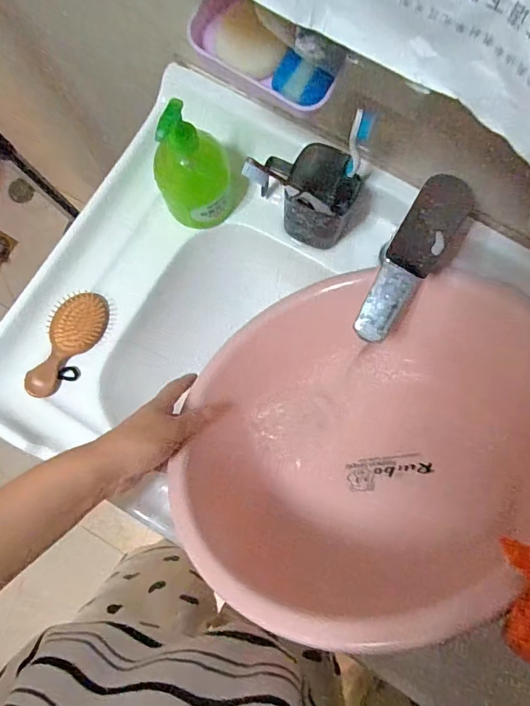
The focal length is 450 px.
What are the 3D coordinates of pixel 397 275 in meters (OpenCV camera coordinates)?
(0.125, -0.073, 0.425)

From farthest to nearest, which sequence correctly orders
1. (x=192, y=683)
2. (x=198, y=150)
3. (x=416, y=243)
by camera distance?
(x=198, y=150) > (x=416, y=243) > (x=192, y=683)

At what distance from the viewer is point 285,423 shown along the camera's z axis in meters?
0.513

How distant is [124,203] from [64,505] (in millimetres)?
351

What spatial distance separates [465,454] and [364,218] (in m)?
0.285

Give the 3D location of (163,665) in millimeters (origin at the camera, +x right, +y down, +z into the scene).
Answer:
(-72, 222, 319)

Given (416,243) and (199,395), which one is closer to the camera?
(416,243)

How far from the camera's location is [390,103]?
1.539 feet

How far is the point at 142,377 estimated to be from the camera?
1.806 feet

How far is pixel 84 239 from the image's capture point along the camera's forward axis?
520 millimetres

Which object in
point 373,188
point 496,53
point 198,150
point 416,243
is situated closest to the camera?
point 496,53

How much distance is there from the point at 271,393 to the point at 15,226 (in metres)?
1.310

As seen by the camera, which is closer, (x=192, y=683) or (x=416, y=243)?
(x=192, y=683)

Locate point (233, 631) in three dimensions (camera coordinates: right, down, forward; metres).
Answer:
(-0.027, 0.241, 0.390)

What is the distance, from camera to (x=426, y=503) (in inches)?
17.92

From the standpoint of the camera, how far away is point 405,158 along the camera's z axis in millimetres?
495

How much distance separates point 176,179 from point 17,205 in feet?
3.841

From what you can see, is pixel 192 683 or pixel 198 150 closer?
pixel 192 683

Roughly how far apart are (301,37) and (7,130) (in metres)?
1.202

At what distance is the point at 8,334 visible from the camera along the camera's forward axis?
498mm

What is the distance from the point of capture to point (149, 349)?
1.811ft

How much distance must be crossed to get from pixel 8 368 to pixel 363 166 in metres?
0.456

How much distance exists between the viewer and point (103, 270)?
0.537 meters
